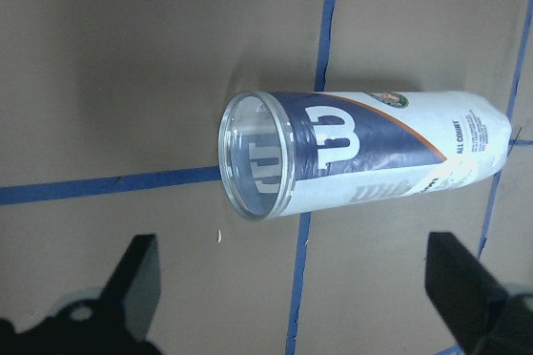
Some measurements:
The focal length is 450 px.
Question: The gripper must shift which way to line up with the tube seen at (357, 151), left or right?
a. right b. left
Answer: a

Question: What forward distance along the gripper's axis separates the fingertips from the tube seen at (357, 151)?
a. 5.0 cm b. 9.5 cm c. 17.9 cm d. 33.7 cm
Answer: b

